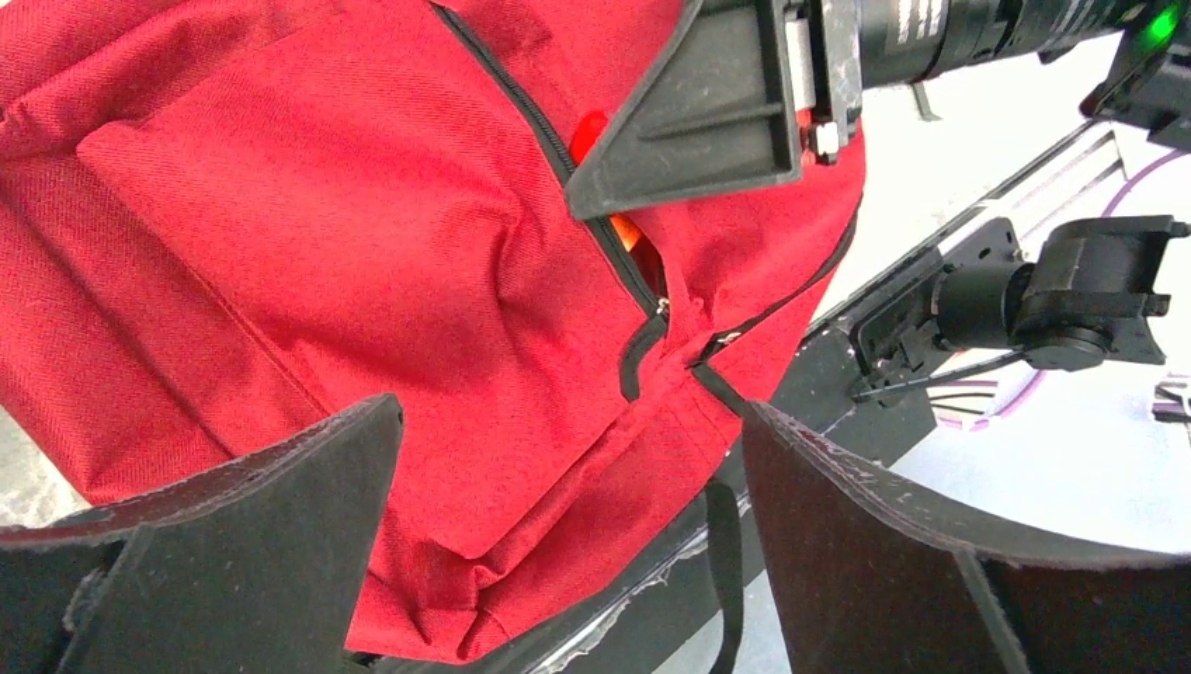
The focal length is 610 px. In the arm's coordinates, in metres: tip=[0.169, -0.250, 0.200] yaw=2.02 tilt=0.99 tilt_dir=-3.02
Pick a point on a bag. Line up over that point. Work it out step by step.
Bag: at (295, 246)
Where the gripper would land: (449, 385)
Gap right in the picture: about -0.063 m
Gap up in the picture: about 0.055 m
Picture right, in the arm's axes = (cos(yaw), sin(yaw)) = (cos(2.02), sin(2.02)) = (-0.434, 0.901)
Picture up, in the arm's axes = (-sin(yaw), cos(yaw)) = (-0.901, -0.434)
Move = gap right * picture right + gap up * picture up = -0.063 * (-0.434, 0.901) + 0.055 * (-0.901, -0.434) = (-0.022, -0.081) m
Target = tip + move = (0.169, -0.250) + (-0.022, -0.081) = (0.147, -0.331) m
Distance to move = sqrt((-0.022)^2 + (-0.081)^2) = 0.084 m
Lined up already (within 0.02 m)? 0.084 >= 0.02, so no
